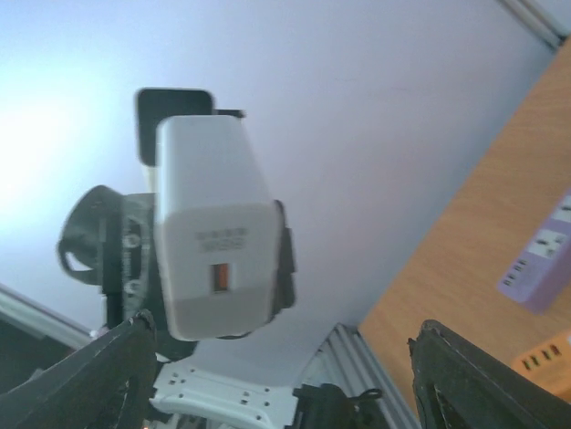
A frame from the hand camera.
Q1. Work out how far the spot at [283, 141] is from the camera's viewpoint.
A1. 27.0 inches.

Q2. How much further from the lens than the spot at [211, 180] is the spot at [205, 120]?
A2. 1.0 inches.

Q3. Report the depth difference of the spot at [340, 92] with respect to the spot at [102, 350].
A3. 24.0 inches.

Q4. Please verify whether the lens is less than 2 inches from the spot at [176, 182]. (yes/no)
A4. No.

